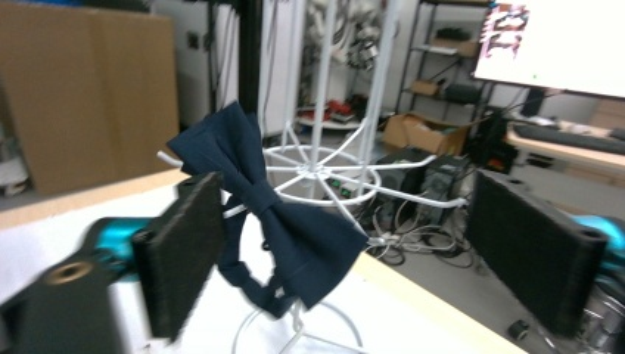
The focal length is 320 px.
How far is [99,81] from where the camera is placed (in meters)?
1.650

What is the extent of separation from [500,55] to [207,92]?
177.2 cm

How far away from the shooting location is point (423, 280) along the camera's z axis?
1405mm

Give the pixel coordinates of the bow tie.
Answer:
(271, 214)

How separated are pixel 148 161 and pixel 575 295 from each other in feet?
7.310

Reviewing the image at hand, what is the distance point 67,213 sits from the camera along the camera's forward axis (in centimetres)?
49.8

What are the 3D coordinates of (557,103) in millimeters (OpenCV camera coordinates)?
(1594, -471, 2062)

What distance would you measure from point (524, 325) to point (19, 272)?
1.490 meters

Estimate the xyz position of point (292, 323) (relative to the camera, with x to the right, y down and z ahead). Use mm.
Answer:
(-22, 162, 351)

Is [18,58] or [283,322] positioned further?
[18,58]

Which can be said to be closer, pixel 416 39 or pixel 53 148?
pixel 53 148

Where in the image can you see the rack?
[317,170]

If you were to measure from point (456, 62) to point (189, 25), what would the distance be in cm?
223.2

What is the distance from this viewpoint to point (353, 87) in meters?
3.447

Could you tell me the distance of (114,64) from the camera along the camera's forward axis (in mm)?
1678

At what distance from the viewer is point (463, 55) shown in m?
2.710

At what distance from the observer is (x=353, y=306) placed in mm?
387

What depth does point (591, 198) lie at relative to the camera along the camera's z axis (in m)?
1.452

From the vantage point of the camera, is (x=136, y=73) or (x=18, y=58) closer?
(x=18, y=58)
